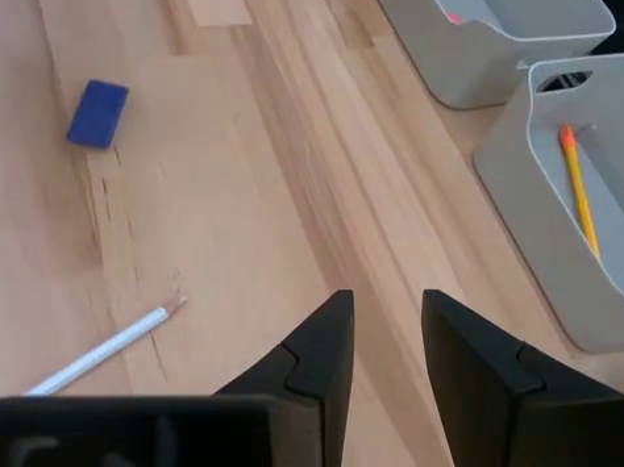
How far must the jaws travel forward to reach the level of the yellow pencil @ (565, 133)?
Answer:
approximately 28.0 centimeters
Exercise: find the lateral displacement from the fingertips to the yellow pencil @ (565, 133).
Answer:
17.3 centimeters right
